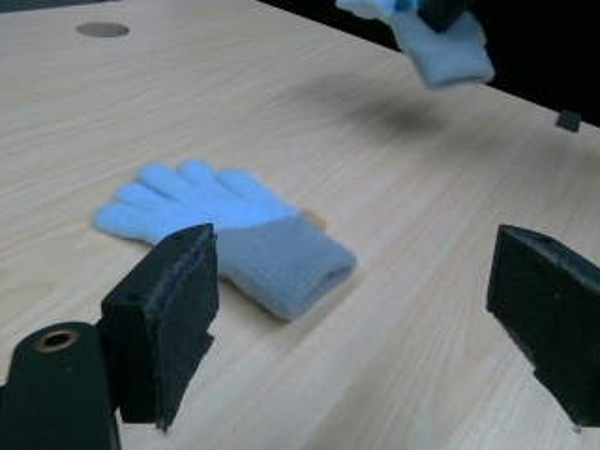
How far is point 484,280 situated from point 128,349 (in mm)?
200

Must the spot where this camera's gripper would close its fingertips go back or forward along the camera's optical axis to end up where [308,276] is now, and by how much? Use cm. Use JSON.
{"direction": "forward", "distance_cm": 7.0}

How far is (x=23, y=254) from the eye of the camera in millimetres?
198

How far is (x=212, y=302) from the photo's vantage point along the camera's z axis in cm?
9.7

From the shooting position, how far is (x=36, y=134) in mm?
274

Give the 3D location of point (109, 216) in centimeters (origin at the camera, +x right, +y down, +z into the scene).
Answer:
(-9.9, -0.4, 21.6)

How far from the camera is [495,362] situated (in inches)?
7.14

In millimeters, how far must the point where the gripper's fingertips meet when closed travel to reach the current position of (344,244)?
116

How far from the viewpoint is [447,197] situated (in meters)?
0.28

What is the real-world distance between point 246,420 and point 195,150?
0.19 meters

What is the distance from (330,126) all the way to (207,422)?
0.24 metres

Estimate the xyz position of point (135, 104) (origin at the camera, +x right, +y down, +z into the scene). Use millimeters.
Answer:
(-126, -93, 319)

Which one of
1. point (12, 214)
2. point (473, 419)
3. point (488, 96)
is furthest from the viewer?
point (488, 96)

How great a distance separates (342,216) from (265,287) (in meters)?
0.09

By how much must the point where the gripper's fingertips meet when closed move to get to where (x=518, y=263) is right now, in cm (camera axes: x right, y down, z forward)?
(3.3, 0.1, -2.5)

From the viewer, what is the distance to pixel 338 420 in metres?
0.15

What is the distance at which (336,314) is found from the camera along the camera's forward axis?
192mm

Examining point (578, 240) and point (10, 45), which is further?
point (10, 45)

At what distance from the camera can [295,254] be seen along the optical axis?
19.2 cm

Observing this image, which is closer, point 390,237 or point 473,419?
point 473,419

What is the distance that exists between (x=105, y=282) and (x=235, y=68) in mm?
270

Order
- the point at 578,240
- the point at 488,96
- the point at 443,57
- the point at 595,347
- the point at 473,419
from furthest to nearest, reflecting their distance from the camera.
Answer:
1. the point at 488,96
2. the point at 443,57
3. the point at 578,240
4. the point at 473,419
5. the point at 595,347

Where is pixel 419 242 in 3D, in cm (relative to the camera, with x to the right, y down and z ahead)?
(7.0, 1.0, 23.7)

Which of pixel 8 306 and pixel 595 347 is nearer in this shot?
pixel 595 347

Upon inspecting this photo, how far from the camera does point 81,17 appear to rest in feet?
1.44

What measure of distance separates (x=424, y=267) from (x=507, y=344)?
2.20 inches

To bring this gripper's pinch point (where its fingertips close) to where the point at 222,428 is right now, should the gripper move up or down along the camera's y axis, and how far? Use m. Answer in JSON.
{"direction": "down", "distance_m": 0.067}
